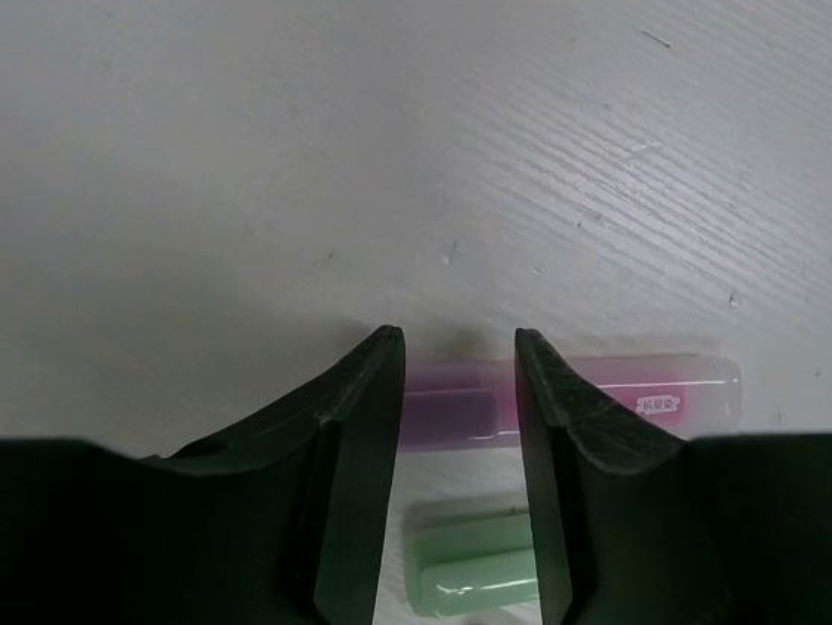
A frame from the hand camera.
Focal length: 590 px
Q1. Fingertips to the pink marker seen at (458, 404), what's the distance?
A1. About 2.3 centimeters from the pink marker seen at (458, 404).

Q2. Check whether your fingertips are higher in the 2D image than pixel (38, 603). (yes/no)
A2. Yes.

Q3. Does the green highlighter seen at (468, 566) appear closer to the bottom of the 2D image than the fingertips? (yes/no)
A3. Yes.

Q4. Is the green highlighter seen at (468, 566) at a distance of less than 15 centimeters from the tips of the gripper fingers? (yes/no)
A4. yes

